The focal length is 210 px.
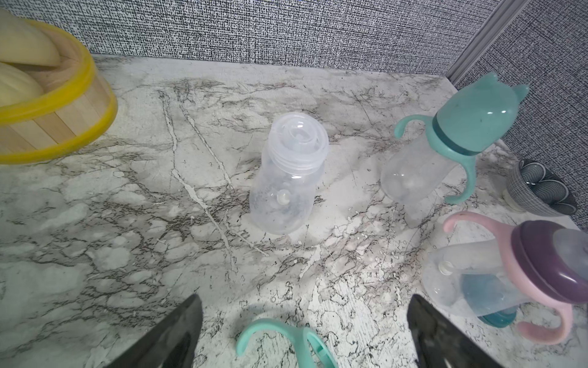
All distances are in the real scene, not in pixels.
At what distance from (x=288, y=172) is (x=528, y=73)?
742 mm

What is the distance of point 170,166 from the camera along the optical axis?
265 mm

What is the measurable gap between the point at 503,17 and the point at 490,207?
0.523m

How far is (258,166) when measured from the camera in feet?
0.975

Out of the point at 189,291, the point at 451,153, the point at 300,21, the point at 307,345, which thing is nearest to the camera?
the point at 307,345

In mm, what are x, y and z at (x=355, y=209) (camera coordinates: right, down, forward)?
(81, 31, 307)

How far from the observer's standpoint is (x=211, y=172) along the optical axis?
0.905 ft

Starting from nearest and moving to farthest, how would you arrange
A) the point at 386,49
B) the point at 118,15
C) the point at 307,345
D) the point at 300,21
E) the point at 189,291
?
the point at 307,345
the point at 189,291
the point at 118,15
the point at 300,21
the point at 386,49

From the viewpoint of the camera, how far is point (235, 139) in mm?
310

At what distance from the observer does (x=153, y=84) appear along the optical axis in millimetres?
322

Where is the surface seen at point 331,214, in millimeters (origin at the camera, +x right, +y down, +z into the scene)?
(44, 37, 292)

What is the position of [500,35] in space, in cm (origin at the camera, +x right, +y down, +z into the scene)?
(55.3, -39.4, 56.9)

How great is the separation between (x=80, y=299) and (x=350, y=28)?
0.598 meters

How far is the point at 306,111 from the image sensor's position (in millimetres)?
381

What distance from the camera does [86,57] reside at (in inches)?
9.38

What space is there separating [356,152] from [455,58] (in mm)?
558

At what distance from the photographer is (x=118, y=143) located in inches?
10.31

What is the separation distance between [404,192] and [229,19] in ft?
1.387

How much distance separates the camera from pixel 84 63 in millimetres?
234

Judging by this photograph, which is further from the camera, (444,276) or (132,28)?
(132,28)

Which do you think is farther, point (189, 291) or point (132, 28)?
point (132, 28)

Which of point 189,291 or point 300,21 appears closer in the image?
point 189,291

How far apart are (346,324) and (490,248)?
0.545ft
